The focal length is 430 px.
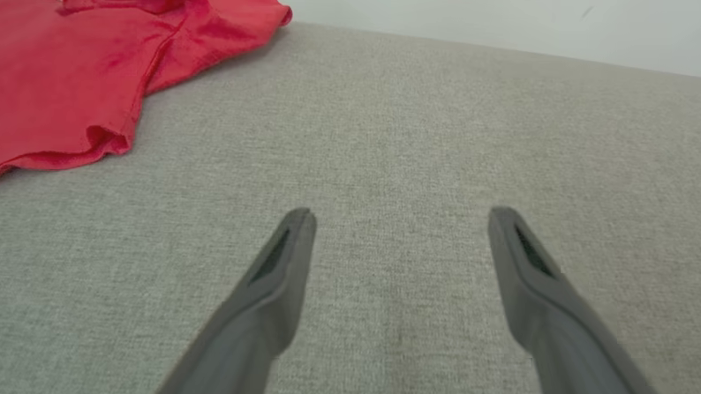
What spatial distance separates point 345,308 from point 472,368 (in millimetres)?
51

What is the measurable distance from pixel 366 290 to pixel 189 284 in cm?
6.9

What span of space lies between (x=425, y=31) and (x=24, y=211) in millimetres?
527

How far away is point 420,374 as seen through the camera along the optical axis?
0.514 ft

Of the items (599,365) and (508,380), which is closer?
(599,365)

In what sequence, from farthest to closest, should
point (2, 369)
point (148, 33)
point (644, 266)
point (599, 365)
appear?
point (148, 33) > point (644, 266) > point (2, 369) > point (599, 365)

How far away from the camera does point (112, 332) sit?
164 millimetres

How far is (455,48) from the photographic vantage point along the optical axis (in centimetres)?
37.3

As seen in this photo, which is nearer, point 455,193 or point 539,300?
point 539,300

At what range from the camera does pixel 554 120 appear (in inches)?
10.77

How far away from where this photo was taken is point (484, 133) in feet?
0.84

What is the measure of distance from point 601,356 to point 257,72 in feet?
0.91

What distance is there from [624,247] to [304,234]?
17.4 cm

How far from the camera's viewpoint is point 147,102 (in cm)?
26.2

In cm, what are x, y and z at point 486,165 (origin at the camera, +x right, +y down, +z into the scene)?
(7.5, -1.7, 23.4)

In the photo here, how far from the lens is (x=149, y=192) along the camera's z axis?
210mm

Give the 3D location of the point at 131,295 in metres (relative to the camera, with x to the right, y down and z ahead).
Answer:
(-0.082, 0.037, 0.174)

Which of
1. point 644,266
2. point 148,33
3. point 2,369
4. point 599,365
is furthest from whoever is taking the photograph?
point 148,33

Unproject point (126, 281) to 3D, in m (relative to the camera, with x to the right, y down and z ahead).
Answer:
(-0.085, 0.032, 0.177)

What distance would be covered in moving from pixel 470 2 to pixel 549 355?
592 mm

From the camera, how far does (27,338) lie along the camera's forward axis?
0.531 ft

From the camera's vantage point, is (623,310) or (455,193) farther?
(455,193)

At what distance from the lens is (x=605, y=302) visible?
17.8 cm
